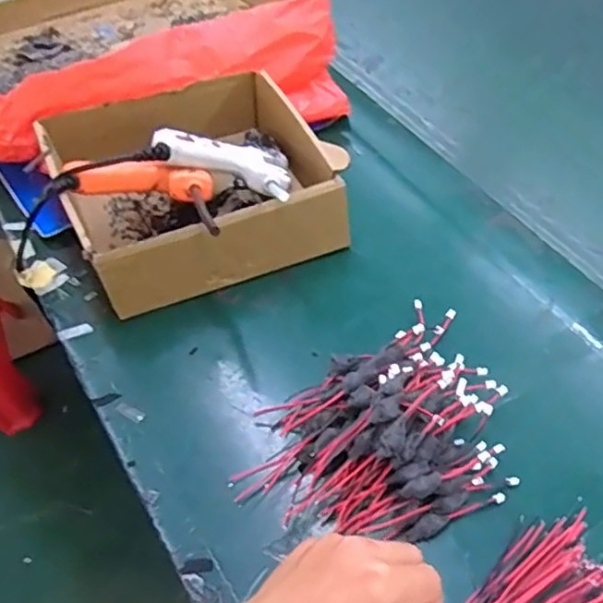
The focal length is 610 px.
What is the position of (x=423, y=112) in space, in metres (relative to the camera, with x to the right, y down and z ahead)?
(0.141, -0.210, 0.707)

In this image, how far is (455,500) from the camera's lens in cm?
38.2

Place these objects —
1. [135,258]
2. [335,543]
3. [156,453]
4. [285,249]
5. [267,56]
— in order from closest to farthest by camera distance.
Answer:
[335,543] → [156,453] → [135,258] → [285,249] → [267,56]

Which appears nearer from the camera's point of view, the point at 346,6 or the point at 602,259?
the point at 602,259

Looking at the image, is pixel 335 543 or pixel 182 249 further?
pixel 182 249

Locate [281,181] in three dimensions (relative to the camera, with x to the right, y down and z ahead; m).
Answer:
(-0.014, -0.100, 0.547)

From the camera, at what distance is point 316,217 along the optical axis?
1.722ft

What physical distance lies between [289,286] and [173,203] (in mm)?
149

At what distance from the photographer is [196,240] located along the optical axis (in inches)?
19.52

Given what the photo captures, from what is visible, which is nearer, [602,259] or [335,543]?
[335,543]

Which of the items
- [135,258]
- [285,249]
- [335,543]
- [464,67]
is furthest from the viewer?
[464,67]

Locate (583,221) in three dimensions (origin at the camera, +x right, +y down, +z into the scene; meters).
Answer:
(0.277, -0.078, 0.583)

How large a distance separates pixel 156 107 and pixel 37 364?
37.20 inches

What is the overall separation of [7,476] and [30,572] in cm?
19.7

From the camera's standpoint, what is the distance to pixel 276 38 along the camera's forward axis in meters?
0.634

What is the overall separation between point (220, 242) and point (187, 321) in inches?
2.78

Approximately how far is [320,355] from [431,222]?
17.8cm

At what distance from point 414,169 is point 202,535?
0.409 metres

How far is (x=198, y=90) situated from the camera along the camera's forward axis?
619mm

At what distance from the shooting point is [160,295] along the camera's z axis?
0.517 m

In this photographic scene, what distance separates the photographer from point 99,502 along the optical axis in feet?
3.783

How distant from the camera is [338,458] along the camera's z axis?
39.6cm

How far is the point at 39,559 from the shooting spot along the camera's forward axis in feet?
3.622
